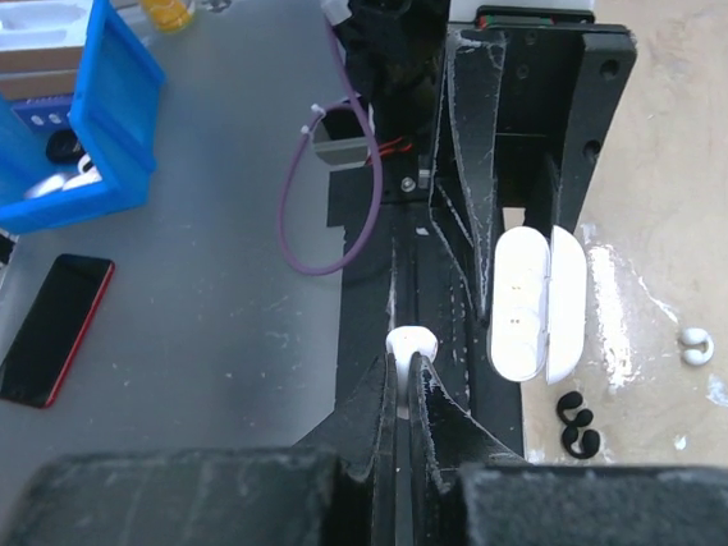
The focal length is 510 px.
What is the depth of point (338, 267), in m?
0.438
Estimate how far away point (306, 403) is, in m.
0.419
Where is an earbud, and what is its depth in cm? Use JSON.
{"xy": [699, 352], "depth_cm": 36.7}
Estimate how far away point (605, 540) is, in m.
0.030
